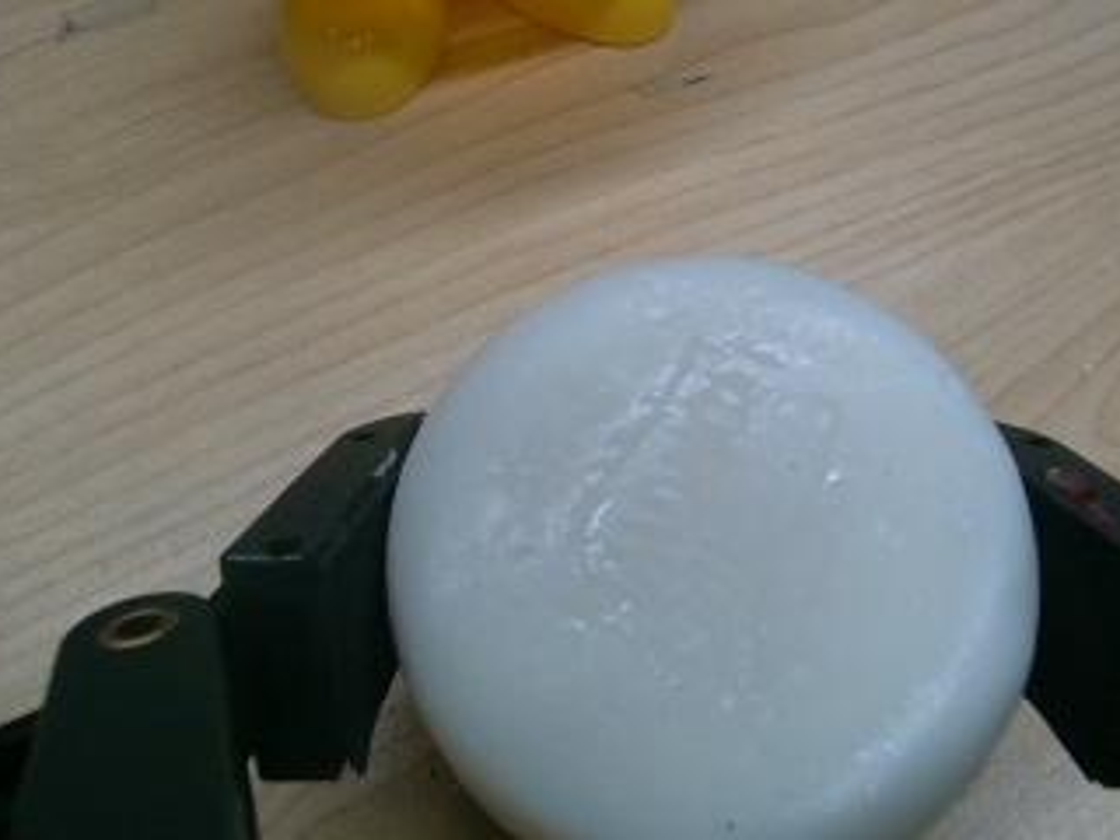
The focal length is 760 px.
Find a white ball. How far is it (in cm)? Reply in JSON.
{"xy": [712, 544], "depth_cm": 7.0}
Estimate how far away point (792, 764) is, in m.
0.063
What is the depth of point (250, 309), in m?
0.134
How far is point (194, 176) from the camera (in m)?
0.147
